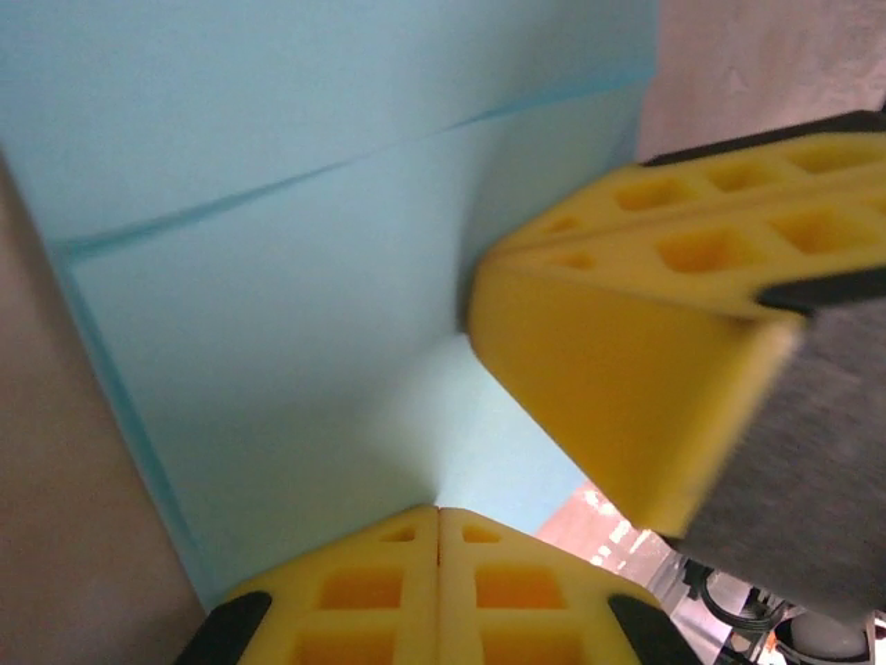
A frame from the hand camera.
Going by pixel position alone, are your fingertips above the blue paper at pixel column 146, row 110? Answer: no
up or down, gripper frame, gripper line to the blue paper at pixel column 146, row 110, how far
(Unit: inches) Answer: 2.7 up
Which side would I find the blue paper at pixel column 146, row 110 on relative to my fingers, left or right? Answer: left
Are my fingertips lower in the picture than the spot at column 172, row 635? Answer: no
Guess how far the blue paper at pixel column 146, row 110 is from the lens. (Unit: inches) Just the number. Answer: 1.7
